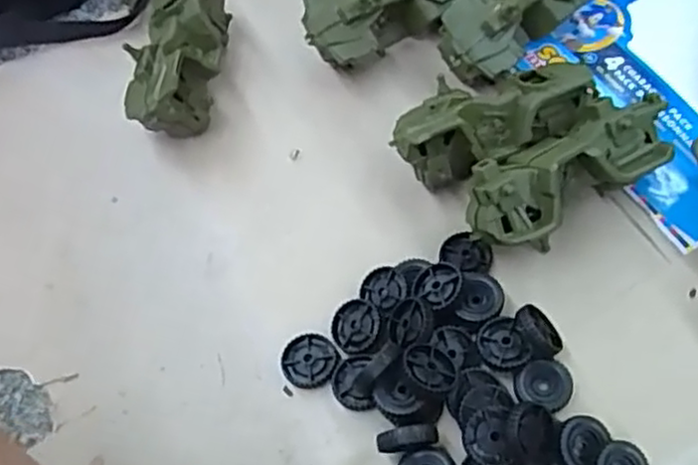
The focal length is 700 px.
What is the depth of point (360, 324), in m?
0.555
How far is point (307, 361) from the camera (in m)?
0.551
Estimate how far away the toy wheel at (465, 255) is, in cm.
58.6
